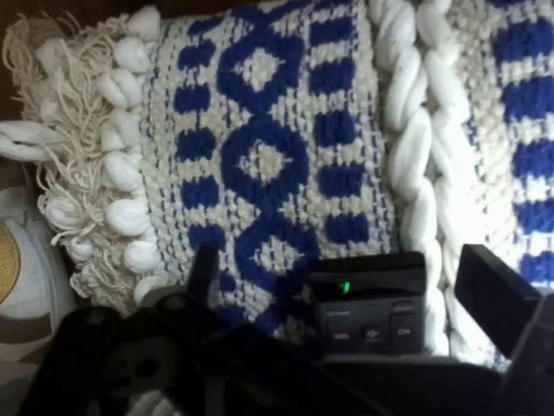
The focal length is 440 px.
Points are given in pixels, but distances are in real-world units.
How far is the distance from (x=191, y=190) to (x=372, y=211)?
0.081 metres

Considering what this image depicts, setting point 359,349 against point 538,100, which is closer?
point 538,100

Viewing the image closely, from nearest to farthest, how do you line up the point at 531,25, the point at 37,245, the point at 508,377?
the point at 508,377, the point at 531,25, the point at 37,245

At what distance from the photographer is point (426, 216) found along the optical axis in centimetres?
17.7

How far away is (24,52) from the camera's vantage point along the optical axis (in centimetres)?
23.0

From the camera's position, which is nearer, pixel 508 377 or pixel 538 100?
pixel 508 377

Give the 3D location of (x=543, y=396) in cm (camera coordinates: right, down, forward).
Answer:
(4.6, 3.2, 7.9)

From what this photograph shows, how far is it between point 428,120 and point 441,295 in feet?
0.245

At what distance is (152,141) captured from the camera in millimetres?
205

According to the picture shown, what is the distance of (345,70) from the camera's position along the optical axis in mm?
183

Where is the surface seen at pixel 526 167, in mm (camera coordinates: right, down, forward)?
(91, -15, 168)

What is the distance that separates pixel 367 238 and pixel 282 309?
2.22 inches

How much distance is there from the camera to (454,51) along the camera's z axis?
171 mm

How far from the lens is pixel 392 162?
0.573 feet

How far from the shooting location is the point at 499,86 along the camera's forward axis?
168 millimetres

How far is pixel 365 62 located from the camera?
0.181 m

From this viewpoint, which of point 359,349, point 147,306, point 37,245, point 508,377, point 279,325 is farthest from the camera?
point 37,245

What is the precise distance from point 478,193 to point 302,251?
2.95 inches

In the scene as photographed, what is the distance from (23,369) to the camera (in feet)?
0.596

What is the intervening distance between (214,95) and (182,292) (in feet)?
0.370

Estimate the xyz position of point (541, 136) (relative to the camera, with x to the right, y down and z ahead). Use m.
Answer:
(0.095, -0.026, 0.167)

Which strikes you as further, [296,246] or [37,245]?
[37,245]

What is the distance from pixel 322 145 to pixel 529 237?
88 mm
